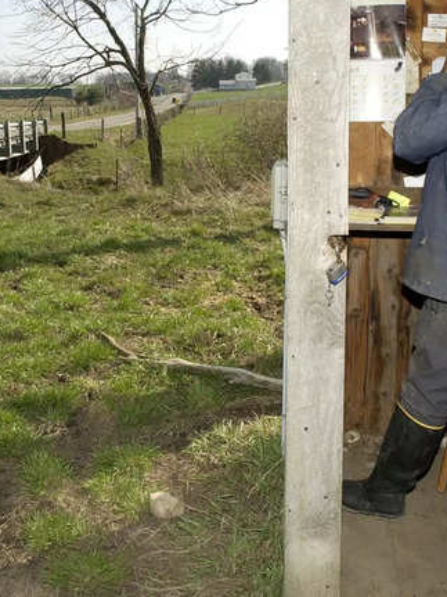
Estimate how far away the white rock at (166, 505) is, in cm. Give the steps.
Edges: (149, 504), (185, 504)
Actual span ≈ 17.0 cm
Apparent span = 185 - 149 = 36 px
Focal length ≈ 690 px
Depth = focal length × actual span / apparent span = 690 × 17.0 / 36 = 325.8 cm
